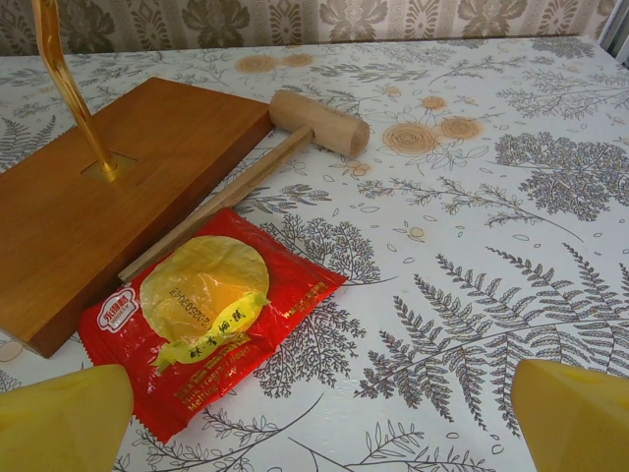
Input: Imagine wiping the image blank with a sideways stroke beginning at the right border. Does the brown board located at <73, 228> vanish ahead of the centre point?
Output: no
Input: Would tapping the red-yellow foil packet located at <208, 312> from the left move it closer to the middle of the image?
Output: yes
